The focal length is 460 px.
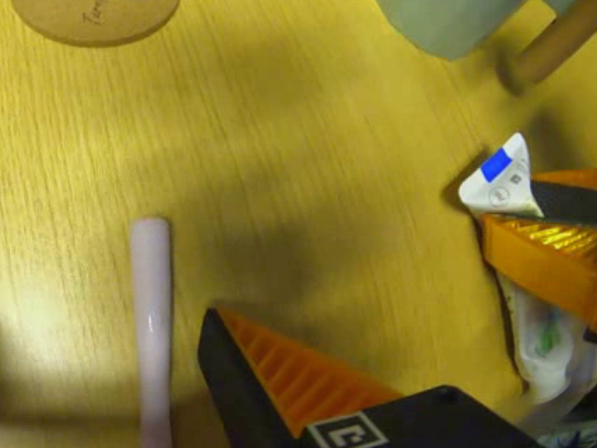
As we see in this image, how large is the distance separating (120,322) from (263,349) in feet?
0.201

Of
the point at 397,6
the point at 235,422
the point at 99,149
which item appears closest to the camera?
the point at 235,422

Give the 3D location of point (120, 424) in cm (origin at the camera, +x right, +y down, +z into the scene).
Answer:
(-6.0, 9.6, 15.8)

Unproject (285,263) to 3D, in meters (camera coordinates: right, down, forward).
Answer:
(-0.005, 0.019, 0.195)

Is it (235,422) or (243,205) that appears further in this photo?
(243,205)

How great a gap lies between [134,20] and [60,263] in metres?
0.133

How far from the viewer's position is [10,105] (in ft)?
0.502

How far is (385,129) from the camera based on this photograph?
0.767ft

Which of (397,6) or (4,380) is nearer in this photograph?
(4,380)

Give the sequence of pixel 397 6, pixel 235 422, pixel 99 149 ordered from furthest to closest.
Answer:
pixel 397 6
pixel 99 149
pixel 235 422

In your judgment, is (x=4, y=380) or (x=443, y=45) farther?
(x=443, y=45)

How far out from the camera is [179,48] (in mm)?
191

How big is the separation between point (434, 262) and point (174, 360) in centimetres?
13.9

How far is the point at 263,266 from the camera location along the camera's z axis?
0.626ft

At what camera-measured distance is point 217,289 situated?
0.593 ft

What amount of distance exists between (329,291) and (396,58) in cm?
15.5

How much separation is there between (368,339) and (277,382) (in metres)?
0.096

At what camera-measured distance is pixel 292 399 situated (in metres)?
0.114

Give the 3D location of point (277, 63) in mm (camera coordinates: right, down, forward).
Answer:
(-6, -89, 213)

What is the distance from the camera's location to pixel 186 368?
17.1 cm

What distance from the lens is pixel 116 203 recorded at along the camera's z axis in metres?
0.168

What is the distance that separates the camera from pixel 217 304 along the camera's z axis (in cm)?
18.0

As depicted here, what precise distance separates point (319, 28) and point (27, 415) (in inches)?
10.07
